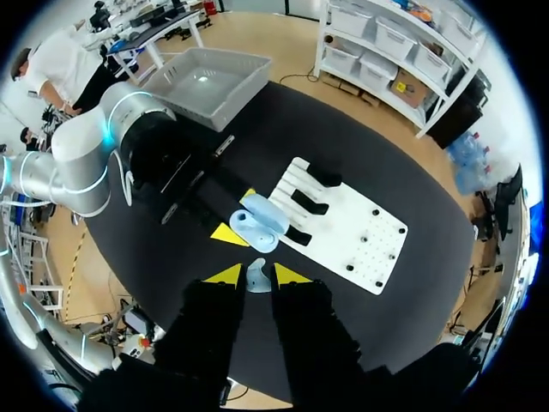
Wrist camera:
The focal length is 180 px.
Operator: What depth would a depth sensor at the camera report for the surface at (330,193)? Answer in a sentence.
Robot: I'd estimate 0.331 meters.
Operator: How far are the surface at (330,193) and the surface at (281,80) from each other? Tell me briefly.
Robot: Straight line: 1.542 meters.
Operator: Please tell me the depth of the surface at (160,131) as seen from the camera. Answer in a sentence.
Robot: The depth is 0.134 meters.
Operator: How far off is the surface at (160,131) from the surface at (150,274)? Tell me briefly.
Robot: Roughly 0.328 meters.
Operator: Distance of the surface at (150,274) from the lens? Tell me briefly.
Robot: Around 0.317 meters.
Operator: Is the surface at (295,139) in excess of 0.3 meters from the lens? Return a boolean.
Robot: true
